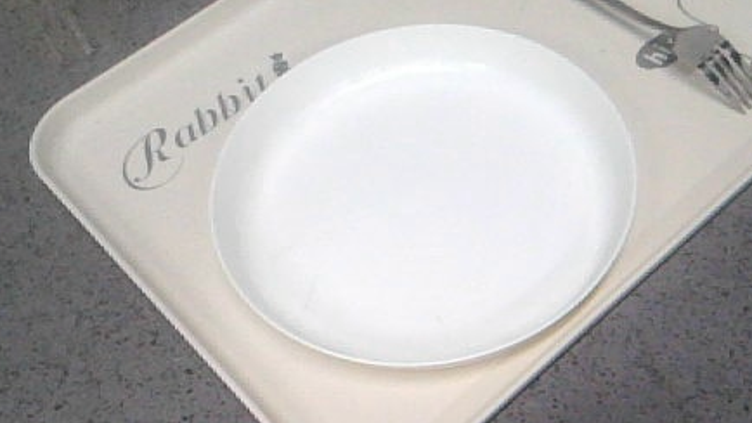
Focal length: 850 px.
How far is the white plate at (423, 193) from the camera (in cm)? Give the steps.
Physical size ≈ 18.3 cm
Edge pixels: (212, 195), (633, 195)
Apparent size = 633 - 212 = 421 px
Distance from the camera = focal length × physical size / apparent size = 850 × 18.3 / 421 = 36.9 cm
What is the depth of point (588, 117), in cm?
38.7
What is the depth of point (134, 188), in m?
0.401
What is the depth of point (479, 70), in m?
0.411
